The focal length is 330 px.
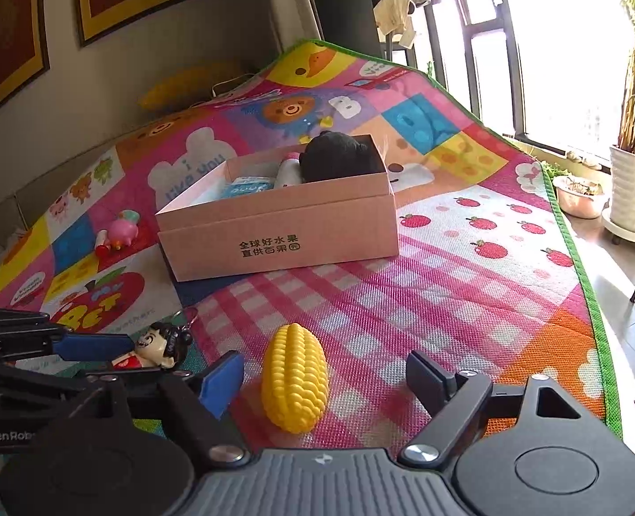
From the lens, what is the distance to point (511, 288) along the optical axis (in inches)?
7.74

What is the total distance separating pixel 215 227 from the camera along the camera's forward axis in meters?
0.26

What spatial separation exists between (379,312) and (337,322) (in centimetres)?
2.7

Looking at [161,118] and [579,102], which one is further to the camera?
[579,102]

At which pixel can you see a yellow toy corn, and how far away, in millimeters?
(294, 378), 122 millimeters

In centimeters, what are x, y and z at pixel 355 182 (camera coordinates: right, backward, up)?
(2.7, -23.5, 5.5)

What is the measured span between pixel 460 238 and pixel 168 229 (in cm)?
25.1

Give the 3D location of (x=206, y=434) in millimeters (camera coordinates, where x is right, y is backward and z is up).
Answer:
(-23, -60, -37)

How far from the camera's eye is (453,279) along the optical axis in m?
0.22

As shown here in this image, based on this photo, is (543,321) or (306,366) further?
(543,321)

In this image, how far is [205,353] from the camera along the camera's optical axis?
20.0 centimetres

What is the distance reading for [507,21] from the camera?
1749 mm

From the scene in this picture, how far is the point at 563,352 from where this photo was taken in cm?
14.1

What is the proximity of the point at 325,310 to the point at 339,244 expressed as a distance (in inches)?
2.49

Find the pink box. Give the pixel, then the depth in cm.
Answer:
(283, 226), 25.2 cm

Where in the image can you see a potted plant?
[633, 186]

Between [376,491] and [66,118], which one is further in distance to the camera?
[66,118]

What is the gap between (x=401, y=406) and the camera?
5.46 inches

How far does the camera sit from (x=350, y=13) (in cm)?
86.4

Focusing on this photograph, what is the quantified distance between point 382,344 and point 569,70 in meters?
2.49
